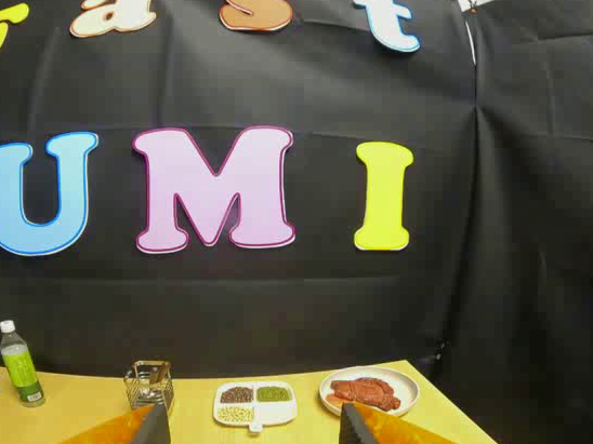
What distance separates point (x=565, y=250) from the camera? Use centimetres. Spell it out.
Seventy-three centimetres.
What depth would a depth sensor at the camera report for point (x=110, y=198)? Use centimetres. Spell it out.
Seventy-one centimetres.
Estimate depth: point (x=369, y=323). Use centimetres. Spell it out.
Eighty-six centimetres.
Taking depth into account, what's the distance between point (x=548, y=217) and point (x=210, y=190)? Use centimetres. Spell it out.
Eighty-six centimetres.
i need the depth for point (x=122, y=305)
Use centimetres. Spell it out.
Seventy-one centimetres.
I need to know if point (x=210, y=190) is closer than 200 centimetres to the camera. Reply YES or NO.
YES.
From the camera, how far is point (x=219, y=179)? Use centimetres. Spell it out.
Seventy-six centimetres.
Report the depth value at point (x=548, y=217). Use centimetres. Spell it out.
Seventy-eight centimetres.
